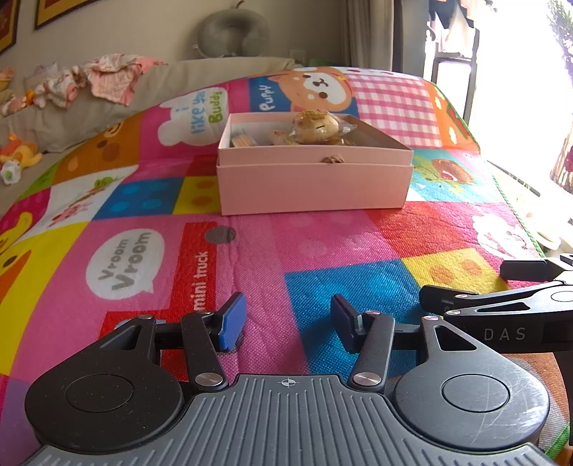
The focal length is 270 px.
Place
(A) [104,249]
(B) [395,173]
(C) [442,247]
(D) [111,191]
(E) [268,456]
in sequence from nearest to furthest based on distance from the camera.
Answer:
(E) [268,456], (A) [104,249], (C) [442,247], (B) [395,173], (D) [111,191]

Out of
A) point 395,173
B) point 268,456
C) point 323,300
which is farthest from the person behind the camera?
point 395,173

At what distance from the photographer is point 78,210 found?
26.3 cm

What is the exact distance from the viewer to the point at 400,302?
0.569 ft

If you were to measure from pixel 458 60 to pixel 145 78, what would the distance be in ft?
9.392

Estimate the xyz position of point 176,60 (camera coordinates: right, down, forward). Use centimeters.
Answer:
(-51.9, -81.9, 97.1)

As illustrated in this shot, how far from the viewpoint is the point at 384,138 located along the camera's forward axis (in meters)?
0.300

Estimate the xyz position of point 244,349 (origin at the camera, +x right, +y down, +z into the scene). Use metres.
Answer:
(-0.024, 0.063, 0.140)

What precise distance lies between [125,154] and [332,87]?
0.404m

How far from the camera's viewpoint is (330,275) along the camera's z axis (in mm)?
195

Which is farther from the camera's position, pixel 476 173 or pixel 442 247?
pixel 476 173

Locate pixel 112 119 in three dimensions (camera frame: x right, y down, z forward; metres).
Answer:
(-0.764, -0.510, 0.900)

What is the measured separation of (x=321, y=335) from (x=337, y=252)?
0.277ft

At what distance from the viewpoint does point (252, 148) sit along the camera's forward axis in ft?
0.737

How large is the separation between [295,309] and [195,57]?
1267 millimetres

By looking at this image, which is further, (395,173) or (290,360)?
(395,173)

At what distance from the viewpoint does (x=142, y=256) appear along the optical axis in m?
0.199

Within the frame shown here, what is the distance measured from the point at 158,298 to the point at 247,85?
0.436 m

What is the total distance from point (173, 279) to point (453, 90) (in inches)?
125.38

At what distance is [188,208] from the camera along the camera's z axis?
26.6 centimetres

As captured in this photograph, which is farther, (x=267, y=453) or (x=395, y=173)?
(x=395, y=173)

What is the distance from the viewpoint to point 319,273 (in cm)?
19.7

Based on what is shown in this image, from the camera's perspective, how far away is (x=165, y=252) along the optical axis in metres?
0.206
